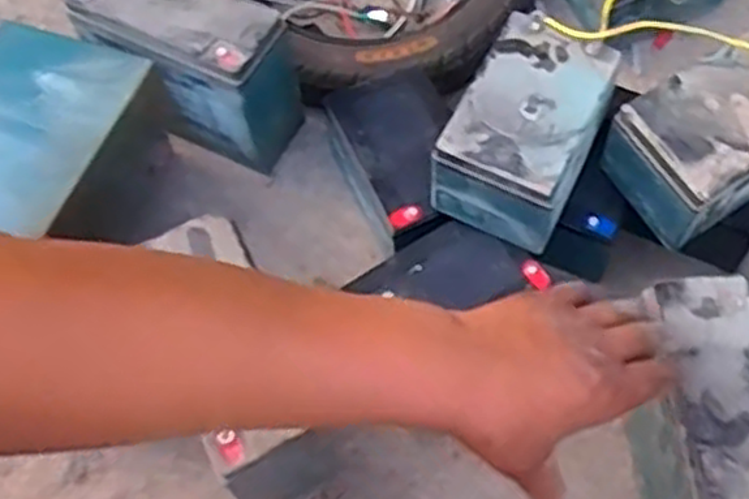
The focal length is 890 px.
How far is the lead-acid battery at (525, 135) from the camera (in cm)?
71.4
